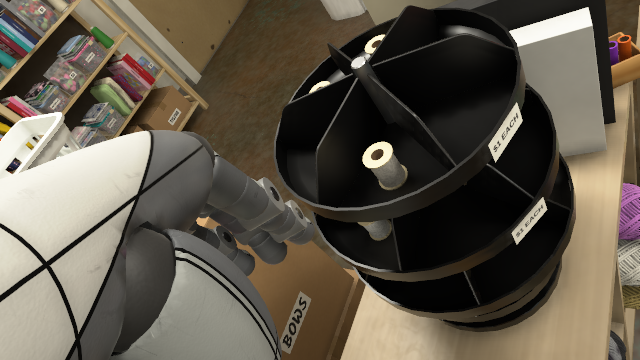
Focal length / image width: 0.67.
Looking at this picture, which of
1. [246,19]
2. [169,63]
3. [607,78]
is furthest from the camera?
[246,19]

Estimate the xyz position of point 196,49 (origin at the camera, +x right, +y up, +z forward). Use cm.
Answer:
(-107.7, 113.8, 376.9)

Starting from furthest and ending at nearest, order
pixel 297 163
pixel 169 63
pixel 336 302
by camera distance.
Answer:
pixel 169 63
pixel 336 302
pixel 297 163

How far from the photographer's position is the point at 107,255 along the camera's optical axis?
0.236ft

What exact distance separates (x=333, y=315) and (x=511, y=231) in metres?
0.735

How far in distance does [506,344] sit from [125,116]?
2870 millimetres

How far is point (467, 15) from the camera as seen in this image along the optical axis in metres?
0.494

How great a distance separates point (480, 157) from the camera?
380mm

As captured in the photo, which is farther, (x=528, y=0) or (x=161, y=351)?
(x=528, y=0)

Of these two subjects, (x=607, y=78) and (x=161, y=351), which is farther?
(x=607, y=78)

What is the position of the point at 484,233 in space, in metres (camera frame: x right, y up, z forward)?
(0.183, -0.059, 0.480)

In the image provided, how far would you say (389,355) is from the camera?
2.397 feet

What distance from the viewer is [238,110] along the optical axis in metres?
3.107

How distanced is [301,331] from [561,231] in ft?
2.089

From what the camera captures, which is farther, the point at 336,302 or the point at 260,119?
the point at 260,119

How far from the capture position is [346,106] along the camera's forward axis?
0.442 meters

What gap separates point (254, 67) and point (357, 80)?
306.7 cm

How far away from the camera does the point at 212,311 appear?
0.275 ft

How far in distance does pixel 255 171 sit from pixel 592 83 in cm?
209.8

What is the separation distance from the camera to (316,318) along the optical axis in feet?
3.409

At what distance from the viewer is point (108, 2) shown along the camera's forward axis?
3198 mm

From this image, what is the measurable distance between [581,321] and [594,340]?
2.9cm

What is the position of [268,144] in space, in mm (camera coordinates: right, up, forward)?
(-318, 219, 2665)
